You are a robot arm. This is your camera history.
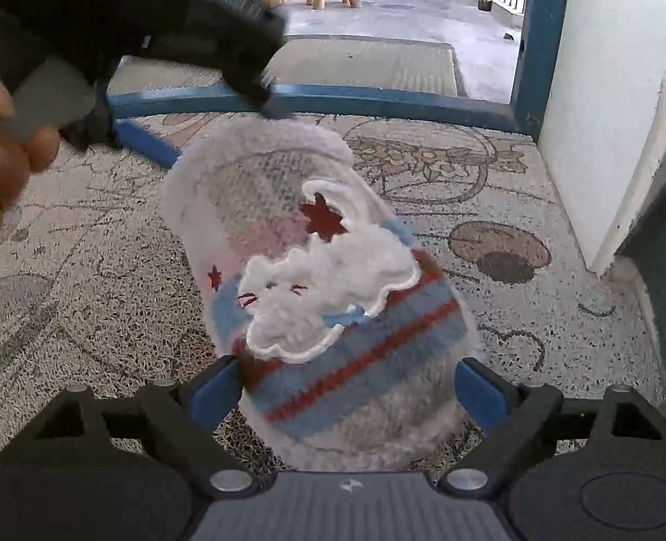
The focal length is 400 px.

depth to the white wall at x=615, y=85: 210 mm
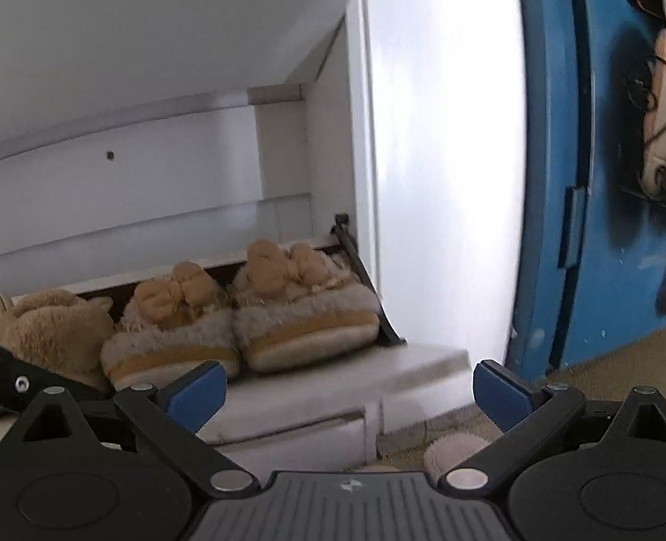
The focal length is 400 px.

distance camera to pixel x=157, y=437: 70 mm
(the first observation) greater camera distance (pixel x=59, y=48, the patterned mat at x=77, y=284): the patterned mat at x=77, y=284
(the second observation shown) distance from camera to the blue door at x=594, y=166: 460 mm
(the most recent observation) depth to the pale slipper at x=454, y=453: 452 mm
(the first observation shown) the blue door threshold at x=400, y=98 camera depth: 407 mm
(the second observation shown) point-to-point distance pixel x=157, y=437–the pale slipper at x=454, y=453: 468 mm
